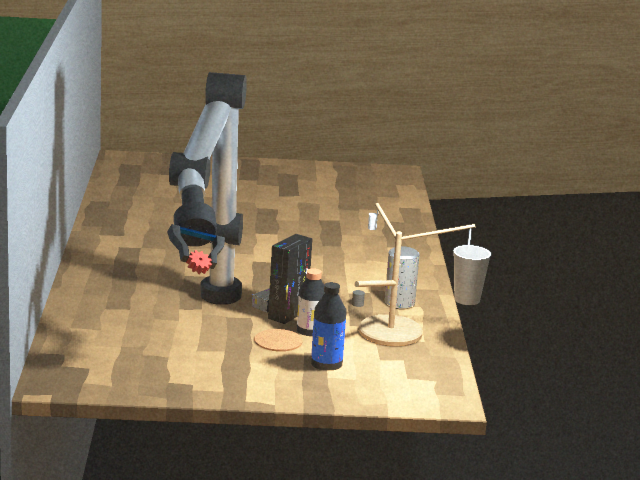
Can you tell how far the gear at pixel (199,262) is from the camera? Answer in a sentence.
=> That's 2.88 meters.
i need the depth for the coaster at pixel (278,340)
Tell me briefly.
=> 3.08 meters or so.
how far away is the bottle at pixel (329,330) from the camera in this shot
Tell me briefly.
=> Depth: 2.94 meters.
Looking at this photo, what's the depth of the box at pixel (288,276)? Tell me briefly.
=> Depth: 3.12 meters.
How far off is pixel (290,319) from whoever took this picture? Tell me briefly.
=> Looks like 3.18 meters.
